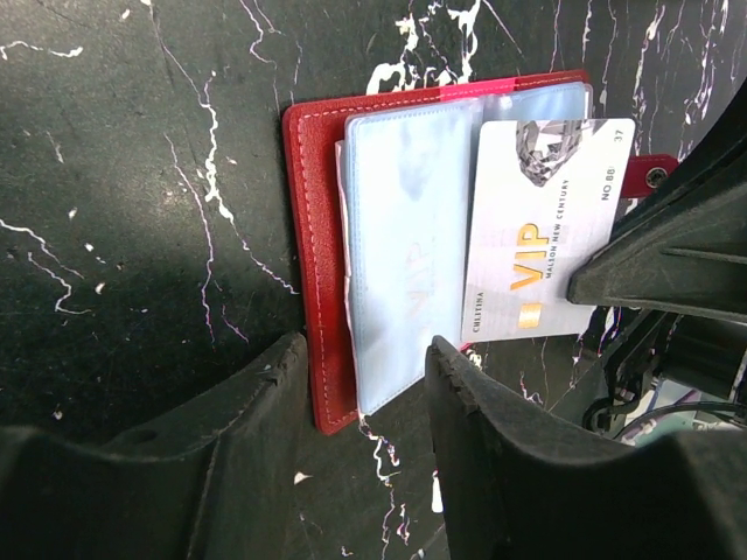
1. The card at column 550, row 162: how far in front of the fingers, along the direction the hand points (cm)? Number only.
5.8
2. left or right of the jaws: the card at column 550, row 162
right
